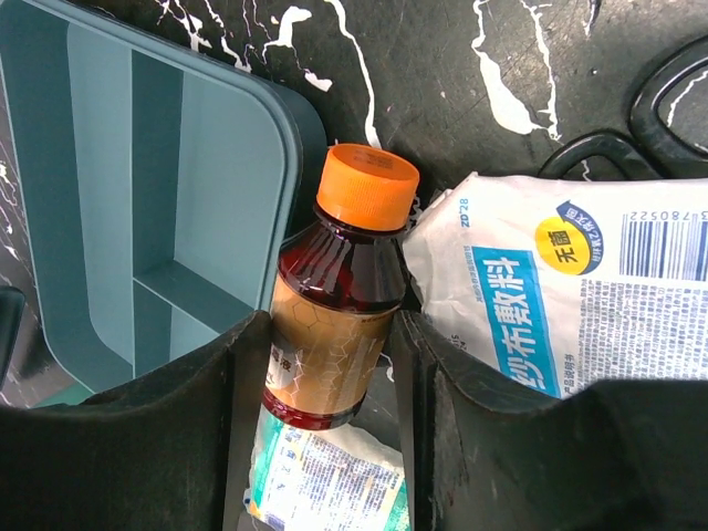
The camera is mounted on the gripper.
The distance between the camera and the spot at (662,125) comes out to 11.1 centimeters.
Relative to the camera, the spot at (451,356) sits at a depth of 9.8 centimeters.
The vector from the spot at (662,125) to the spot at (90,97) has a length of 23.1 centimeters.
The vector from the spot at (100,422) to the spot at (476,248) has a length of 10.3 centimeters.
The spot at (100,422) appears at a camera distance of 4.8 centimeters.
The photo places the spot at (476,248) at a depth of 12.6 centimeters.
